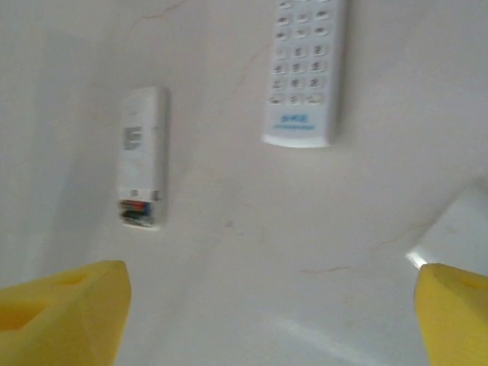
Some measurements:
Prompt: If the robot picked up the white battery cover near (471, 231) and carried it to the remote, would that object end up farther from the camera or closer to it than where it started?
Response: Farther.

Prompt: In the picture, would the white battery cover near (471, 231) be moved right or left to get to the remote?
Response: Left.

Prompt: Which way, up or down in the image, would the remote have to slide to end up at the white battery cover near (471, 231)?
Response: Down.

